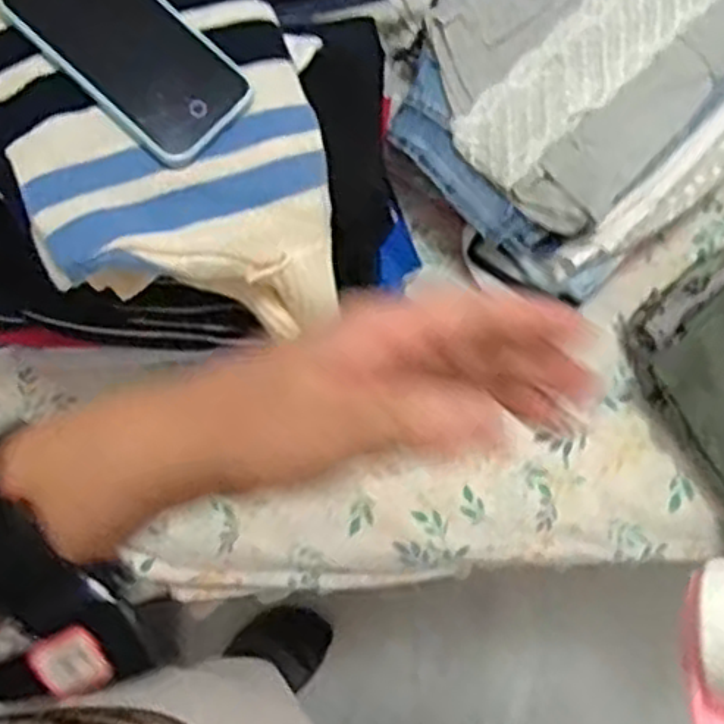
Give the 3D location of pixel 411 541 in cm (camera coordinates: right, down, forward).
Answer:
(4.5, 16.1, 86.2)

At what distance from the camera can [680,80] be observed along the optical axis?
30.97 inches

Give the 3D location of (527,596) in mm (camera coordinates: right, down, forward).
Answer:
(228, 318, 1308)

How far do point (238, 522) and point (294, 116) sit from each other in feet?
1.358

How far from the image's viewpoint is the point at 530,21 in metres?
0.803

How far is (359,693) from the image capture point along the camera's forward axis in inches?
52.77

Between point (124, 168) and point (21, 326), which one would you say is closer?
point (124, 168)

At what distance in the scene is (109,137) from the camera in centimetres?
57.9

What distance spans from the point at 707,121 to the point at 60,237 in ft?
1.868

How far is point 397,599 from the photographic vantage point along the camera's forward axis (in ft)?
4.405

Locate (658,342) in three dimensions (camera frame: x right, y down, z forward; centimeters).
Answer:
(25.6, -1.9, 79.7)

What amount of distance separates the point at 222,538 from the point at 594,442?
0.355 meters

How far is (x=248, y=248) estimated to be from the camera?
61.1cm

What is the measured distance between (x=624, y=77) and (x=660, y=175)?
0.093m

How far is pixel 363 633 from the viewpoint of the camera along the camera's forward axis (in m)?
1.343

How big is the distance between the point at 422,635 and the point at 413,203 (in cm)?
69.1

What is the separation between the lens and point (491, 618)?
1.319m

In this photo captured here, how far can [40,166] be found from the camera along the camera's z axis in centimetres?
56.7

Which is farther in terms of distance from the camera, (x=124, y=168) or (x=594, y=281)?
(x=594, y=281)

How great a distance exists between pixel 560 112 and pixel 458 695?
2.829 ft
